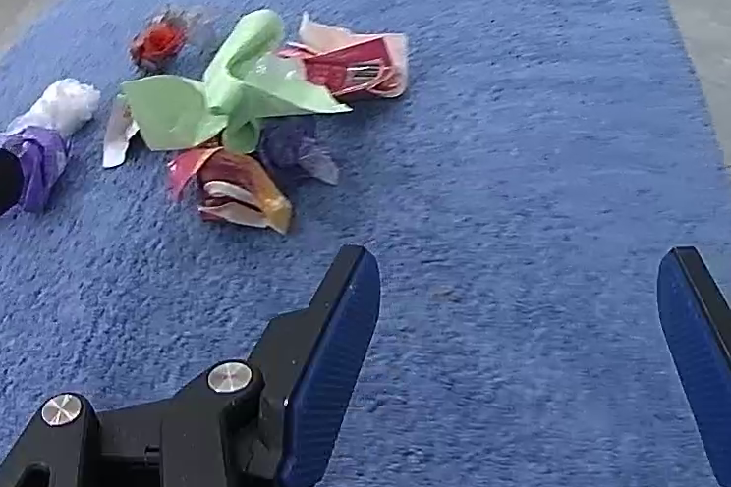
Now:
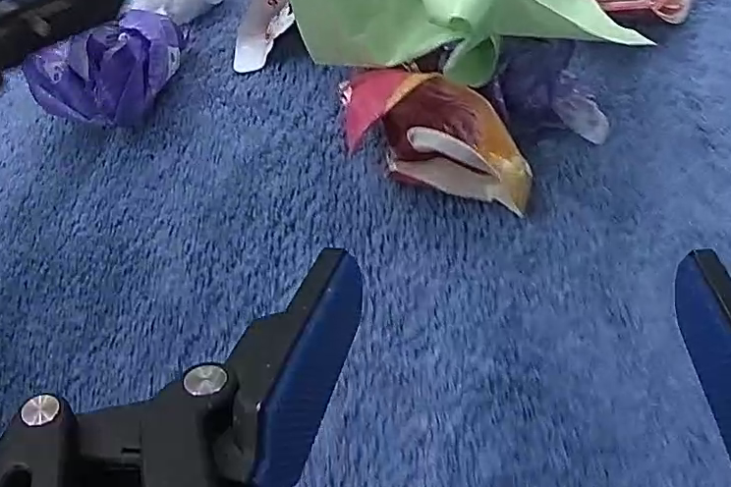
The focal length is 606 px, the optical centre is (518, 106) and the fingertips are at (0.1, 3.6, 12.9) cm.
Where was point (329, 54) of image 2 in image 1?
[158, 143]
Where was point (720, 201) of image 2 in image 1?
[413, 210]
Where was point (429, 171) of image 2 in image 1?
[226, 211]
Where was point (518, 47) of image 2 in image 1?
[271, 125]
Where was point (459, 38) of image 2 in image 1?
[229, 123]
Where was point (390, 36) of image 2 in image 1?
[193, 127]
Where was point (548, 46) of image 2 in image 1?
[289, 121]
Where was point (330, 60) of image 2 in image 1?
[159, 147]
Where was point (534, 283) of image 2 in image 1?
[291, 274]
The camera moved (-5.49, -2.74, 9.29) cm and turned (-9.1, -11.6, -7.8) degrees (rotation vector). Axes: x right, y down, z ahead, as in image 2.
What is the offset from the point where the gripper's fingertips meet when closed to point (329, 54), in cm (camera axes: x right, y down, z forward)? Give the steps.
Match in image 1: (158, 143)
Lens distortion: large, but it mostly cancels out here
With the camera's turn undone = (158, 143) rotated by (9.1, 11.6, 7.8) degrees = (310, 10)
Shift in y = 10 − 54 = -44 px
Pixels from centre = 10 − 106 = -96 px
Depth = (focal length × move down − pixels from centre × move ahead) ÷ shift = (606 × (-2.74) − (-96) × 9.29) ÷ (-44) = (-1660.44 − (-891.84)) ÷ (-44) = -768.6 ÷ (-44) = 17.5 cm
Right of the camera ≈ -5.7 cm
Down from the camera ≈ -1.6 cm
Offset = (right, down, depth) − fingertips = (-5.7, -1.6, 17.5) − (0.1, 3.6, 12.9) = (-5.8, -5.2, 4.6) cm
Between the fingers? no
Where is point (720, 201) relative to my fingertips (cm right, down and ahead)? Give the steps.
Match in image 1: (413, 210)
Lens distortion: too large to triangulate
Depth by eye ≈ 16.9 cm
Right of the camera ≈ 5.9 cm
Down from the camera ≈ 2.8 cm
Offset = (right, down, depth) − fingertips = (5.9, 2.8, 16.9) − (0.1, 3.6, 12.9) = (5.8, -0.8, 4.0) cm
Between the fingers? no
